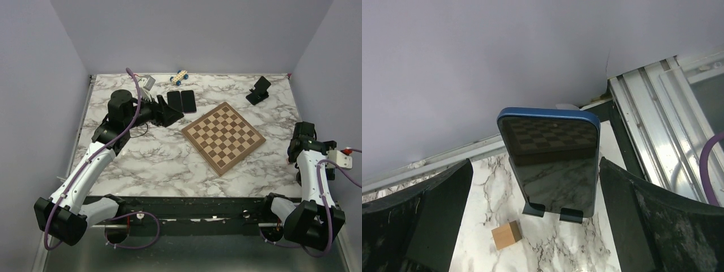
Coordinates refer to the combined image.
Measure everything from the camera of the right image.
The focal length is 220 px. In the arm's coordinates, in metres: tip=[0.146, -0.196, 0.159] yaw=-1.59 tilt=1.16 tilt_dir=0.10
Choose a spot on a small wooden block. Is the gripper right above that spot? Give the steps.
Small wooden block: at (506, 235)
Where the gripper would land: (548, 172)
Error right in the picture ≈ -0.074 m
Error up in the picture ≈ -0.063 m
Picture right, in the arm's axes = (cos(yaw), sin(yaw)) = (cos(-1.59), sin(-1.59)) = (-0.019, -1.000)
Picture up, in the arm's axes = (-sin(yaw), cos(yaw)) = (1.000, -0.019)
Move = error right × picture right + error up × picture up = -0.074 × (-0.019, -1.000) + (-0.063) × (1.000, -0.019) = (-0.062, 0.075) m
Target = tip + move = (0.146, -0.196) + (-0.062, 0.075) = (0.084, -0.121) m
Distance to move = √((-0.062)² + 0.075²) = 0.097 m
Lined up (within 0.02 m)? 0.097 ≥ 0.02, so no
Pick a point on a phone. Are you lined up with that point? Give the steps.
Phone: at (554, 141)
Where the gripper would land: (548, 172)
Error right in the picture ≈ 0.013 m
Error up in the picture ≈ 0.017 m
Picture right, in the arm's axes = (cos(yaw), sin(yaw)) = (cos(-1.59), sin(-1.59)) = (-0.019, -1.000)
Picture up, in the arm's axes = (-sin(yaw), cos(yaw)) = (1.000, -0.019)
Move = error right × picture right + error up × picture up = 0.013 × (-0.019, -1.000) + 0.017 × (1.000, -0.019) = (0.017, -0.013) m
Target = tip + move = (0.146, -0.196) + (0.017, -0.013) = (0.163, -0.209) m
Distance to move = √(0.017² + (-0.013)²) = 0.021 m
Lined up (within 0.02 m)? 0.021 ≥ 0.02, so no
